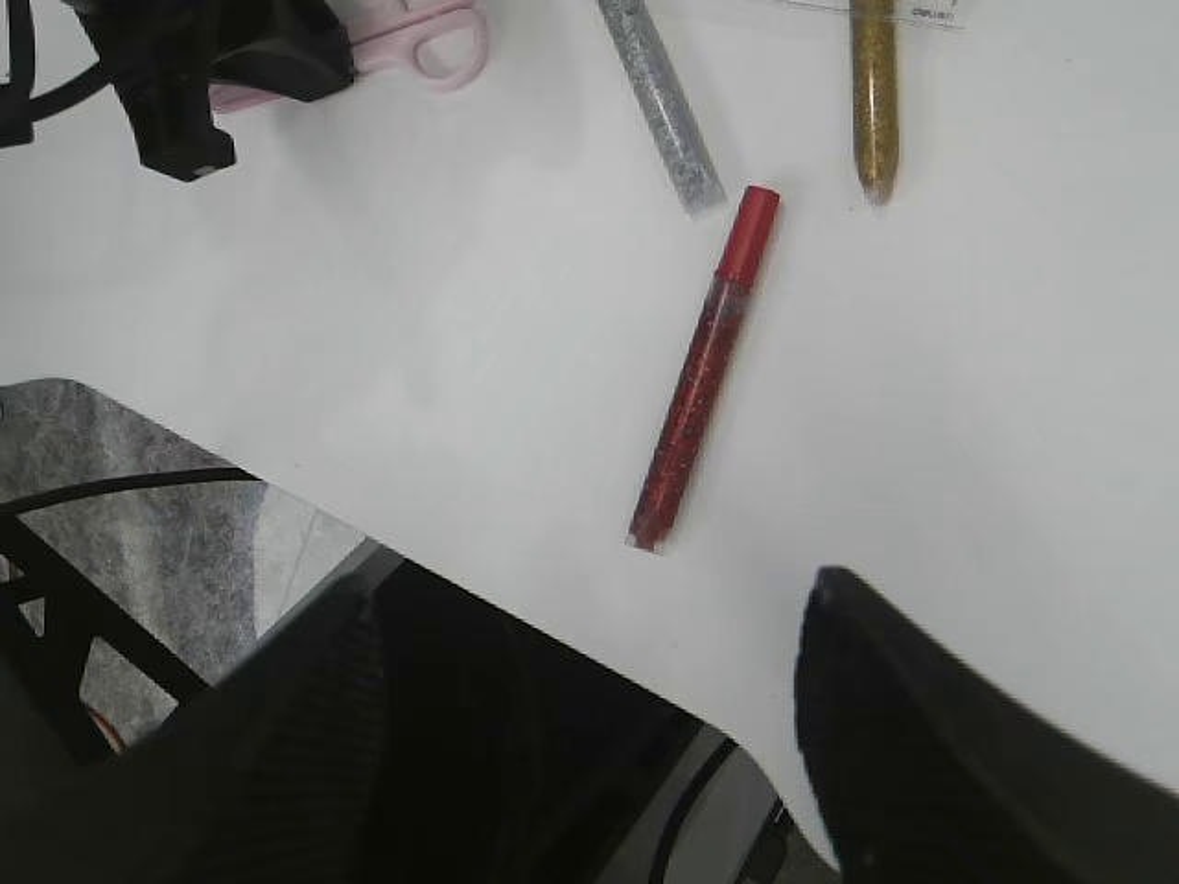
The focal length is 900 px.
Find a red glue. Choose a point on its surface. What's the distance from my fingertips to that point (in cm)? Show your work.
Where the fingertips would meet: pixel (584, 596), depth ≈ 12.1 cm
Red glue: pixel (706, 369), depth ≈ 30.8 cm
Forward = object depth - fingertip depth = 30.8 - 12.1 = 18.7 cm
Right of the fingertips ≈ 4.0 cm
Down from the fingertips ≈ -3.8 cm
Distance = √(forward² + right² + down²) = √(18.7² + 4.0² + (-3.8)²) = 19.5 cm
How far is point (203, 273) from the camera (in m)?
0.38
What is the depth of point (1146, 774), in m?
0.28
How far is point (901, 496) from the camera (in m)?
0.30
